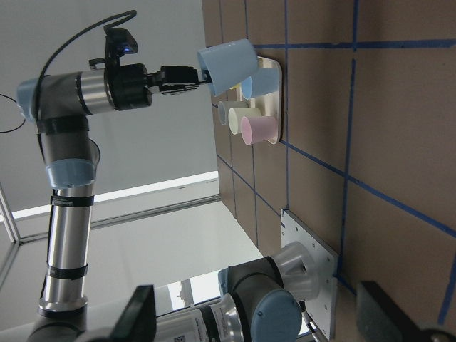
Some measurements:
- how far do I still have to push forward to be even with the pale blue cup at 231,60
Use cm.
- Something like 39.4 centimeters.
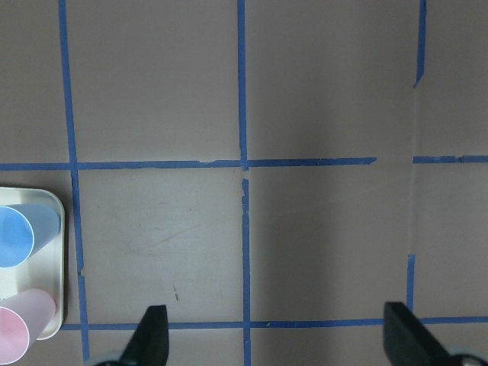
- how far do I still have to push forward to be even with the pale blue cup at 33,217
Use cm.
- Something like 27.2 centimeters.
